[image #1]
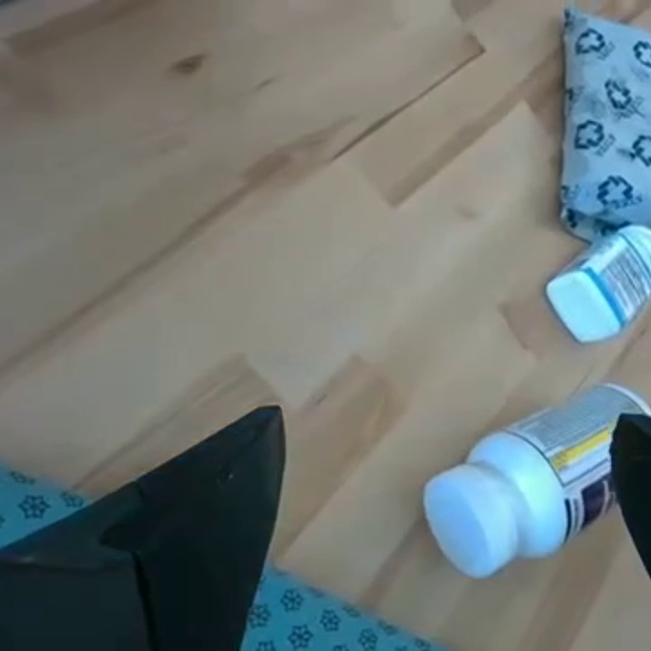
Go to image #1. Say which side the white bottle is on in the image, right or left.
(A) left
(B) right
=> B
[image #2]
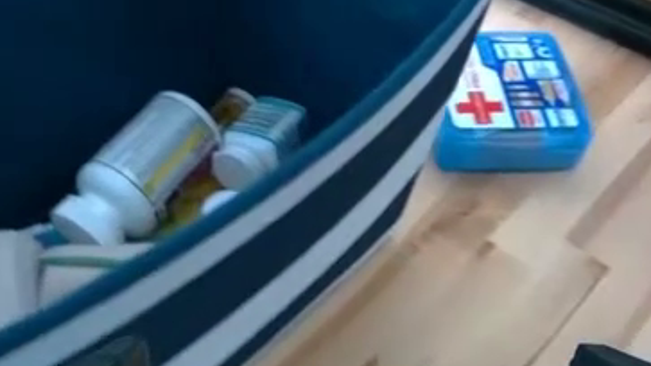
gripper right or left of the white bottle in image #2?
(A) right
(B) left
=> A
